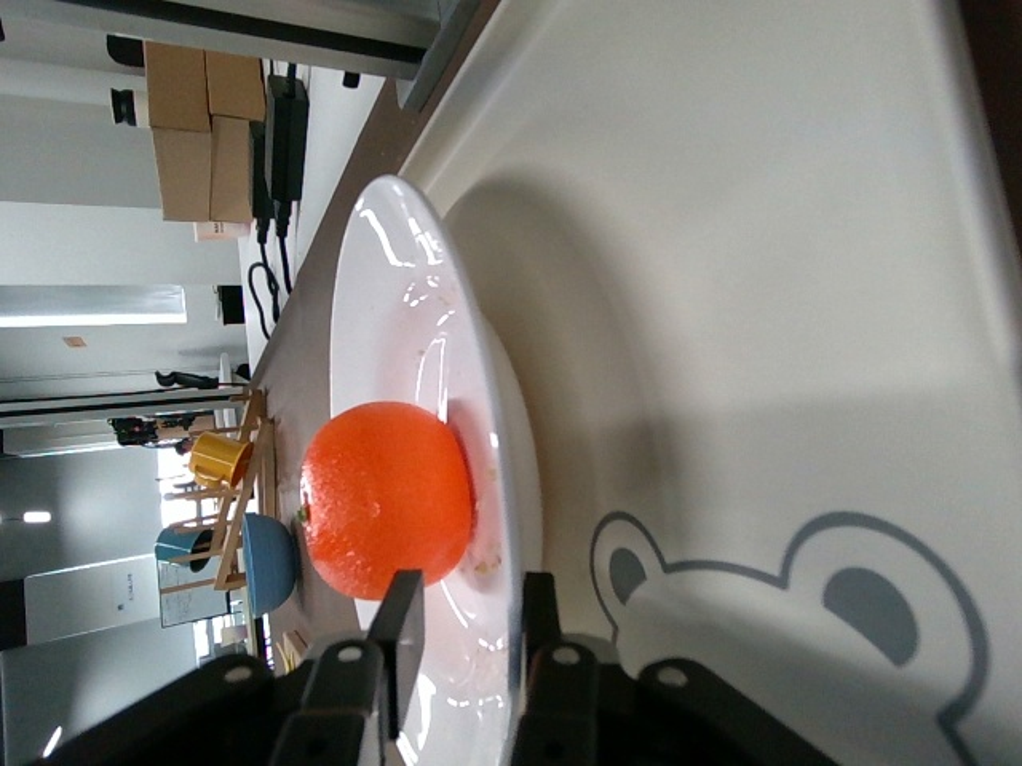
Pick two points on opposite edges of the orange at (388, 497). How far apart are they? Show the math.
Physical span ≈ 6.3 cm
Edges: (302, 519), (468, 477)
Span in the image = sqrt((468 - 302)^2 + (519 - 477)^2) = 171 px
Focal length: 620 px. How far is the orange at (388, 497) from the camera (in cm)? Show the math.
Distance from the camera = focal length * physical span / span in the image = 620 * 6.3 / 171 = 22.8 cm
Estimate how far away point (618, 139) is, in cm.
16.1
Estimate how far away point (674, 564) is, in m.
0.154
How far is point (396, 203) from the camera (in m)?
0.211
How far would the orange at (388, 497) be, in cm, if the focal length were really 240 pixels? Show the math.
Distance from the camera = focal length * physical span / span in the image = 240 * 6.3 / 171 = 8.8 cm
